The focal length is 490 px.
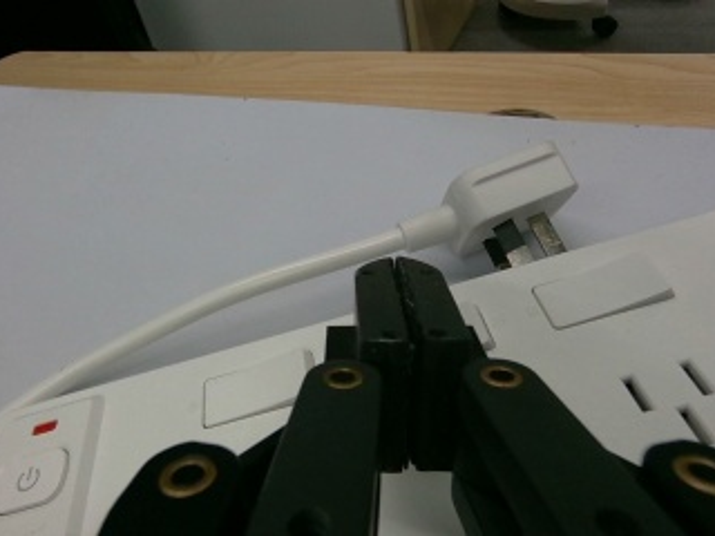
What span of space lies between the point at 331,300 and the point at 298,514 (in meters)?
0.123

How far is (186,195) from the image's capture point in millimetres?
231

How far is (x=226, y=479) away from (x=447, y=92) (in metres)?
0.270

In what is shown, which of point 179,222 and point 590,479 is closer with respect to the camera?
point 590,479

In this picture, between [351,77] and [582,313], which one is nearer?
[582,313]

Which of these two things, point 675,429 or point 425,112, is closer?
point 675,429

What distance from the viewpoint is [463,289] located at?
128 mm

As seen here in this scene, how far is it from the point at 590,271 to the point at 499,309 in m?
0.025

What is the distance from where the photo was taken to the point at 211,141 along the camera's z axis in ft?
0.856

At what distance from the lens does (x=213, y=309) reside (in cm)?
15.0

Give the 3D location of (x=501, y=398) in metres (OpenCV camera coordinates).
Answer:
(0.019, 0.017, 0.065)

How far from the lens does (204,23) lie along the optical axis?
146.2 cm

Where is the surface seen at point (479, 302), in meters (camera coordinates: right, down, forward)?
(0.031, 0.009, 0.124)

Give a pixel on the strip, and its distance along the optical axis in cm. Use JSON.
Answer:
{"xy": [595, 369], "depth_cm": 10.7}

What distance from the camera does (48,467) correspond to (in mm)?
118

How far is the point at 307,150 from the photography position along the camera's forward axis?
0.770 ft

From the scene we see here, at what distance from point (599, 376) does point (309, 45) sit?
1495 mm

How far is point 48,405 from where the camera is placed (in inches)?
5.21
